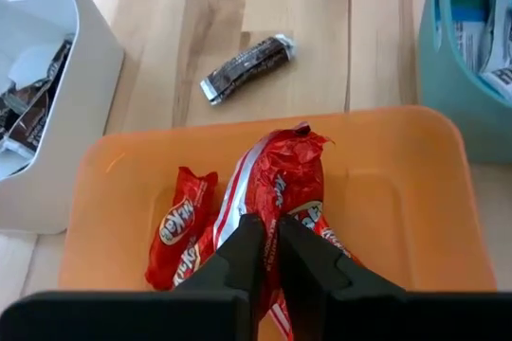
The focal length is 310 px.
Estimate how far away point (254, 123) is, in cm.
15.7
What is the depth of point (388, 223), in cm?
18.1
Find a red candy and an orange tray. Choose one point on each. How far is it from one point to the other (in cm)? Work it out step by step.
Red candy: at (180, 228), depth: about 18.4 cm
Orange tray: at (400, 211), depth: about 18.2 cm
Gap in the image plane: about 13.1 cm
Depth gap = 18.4 - 18.2 = 0.2 cm
Total distance = sqrt(gap in the image plane^2 + depth gap^2) = sqrt(13.1^2 + 0.2^2) = 13.1 cm
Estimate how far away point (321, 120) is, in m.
0.15
